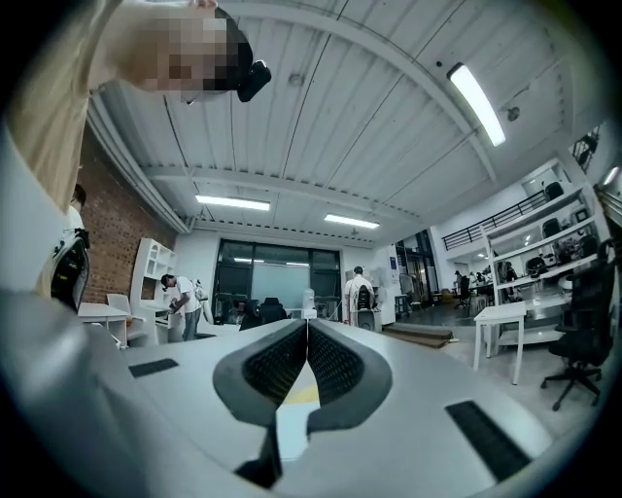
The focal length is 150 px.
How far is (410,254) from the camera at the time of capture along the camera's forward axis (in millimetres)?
5670

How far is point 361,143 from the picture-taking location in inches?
63.70

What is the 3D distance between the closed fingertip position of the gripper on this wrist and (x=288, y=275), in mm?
4368

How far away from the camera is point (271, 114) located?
1.29 metres

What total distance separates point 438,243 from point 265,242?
7.82m

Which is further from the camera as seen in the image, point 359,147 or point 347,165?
point 347,165

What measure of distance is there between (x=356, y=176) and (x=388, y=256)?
417.0 centimetres

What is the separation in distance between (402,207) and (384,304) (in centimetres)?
285.0

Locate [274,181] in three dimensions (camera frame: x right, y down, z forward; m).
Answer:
(-0.537, -1.057, 2.239)

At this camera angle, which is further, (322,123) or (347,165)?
(347,165)

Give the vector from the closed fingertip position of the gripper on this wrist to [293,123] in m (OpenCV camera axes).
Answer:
(-0.162, -1.500, 1.305)

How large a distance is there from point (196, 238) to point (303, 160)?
143.21 inches

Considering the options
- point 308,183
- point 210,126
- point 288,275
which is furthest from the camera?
point 288,275

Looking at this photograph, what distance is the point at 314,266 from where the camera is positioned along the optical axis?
4.66 meters

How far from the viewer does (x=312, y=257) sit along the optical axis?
15.556ft

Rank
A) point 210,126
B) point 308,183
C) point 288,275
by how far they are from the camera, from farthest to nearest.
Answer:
point 288,275
point 308,183
point 210,126

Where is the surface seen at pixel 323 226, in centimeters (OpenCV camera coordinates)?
(44.0, -55.6, 403.2)

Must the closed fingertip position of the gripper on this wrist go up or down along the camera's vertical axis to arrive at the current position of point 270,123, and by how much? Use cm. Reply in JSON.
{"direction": "up", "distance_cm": 150.9}

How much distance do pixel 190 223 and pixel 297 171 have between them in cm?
334.8

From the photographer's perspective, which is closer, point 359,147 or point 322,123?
point 322,123

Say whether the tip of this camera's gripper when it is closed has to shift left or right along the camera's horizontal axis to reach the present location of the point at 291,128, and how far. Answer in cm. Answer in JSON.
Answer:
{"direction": "left", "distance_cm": 19.0}

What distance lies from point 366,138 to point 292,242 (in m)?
3.40

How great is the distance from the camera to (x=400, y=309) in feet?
15.02

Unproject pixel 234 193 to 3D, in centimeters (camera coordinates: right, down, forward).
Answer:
(-143.6, -104.7, 261.7)

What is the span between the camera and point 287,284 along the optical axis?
4255 millimetres

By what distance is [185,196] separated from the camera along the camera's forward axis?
2.56 meters

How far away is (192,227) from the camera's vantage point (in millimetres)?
3336
